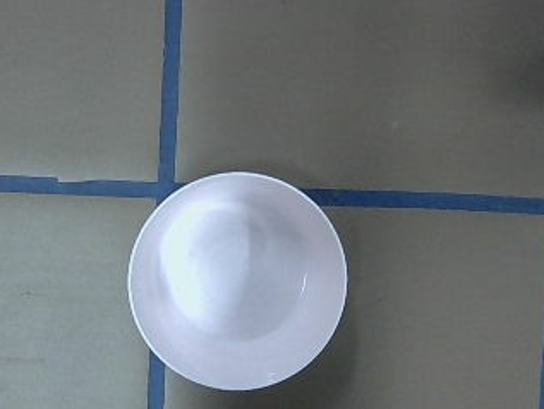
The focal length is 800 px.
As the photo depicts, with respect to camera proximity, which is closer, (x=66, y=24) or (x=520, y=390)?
(x=66, y=24)

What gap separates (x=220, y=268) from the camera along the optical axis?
1.557 feet

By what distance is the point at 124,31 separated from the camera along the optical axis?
46.5 centimetres

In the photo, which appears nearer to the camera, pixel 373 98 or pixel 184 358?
pixel 184 358

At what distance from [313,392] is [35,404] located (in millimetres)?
168

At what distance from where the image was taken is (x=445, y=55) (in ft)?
1.577

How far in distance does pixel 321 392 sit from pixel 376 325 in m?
0.053

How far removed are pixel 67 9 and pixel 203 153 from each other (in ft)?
0.380

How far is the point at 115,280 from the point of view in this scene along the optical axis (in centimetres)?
47.3

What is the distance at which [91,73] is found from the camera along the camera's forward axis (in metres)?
0.465

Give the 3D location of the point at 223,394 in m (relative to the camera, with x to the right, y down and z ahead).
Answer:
(-0.029, 0.115, 0.482)

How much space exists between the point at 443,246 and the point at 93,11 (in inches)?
9.90

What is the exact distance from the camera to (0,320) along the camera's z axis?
469mm

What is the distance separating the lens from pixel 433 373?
1.610 feet

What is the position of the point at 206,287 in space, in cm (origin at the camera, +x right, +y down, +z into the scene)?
(-3.9, 5.0, 47.5)

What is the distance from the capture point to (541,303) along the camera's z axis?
494 mm

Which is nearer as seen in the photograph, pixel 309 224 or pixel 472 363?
pixel 309 224

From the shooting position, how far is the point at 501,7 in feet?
1.581

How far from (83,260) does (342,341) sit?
0.164 m

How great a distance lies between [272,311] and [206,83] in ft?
0.465

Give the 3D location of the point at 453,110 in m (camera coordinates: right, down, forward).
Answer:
(0.109, -0.056, 0.483)
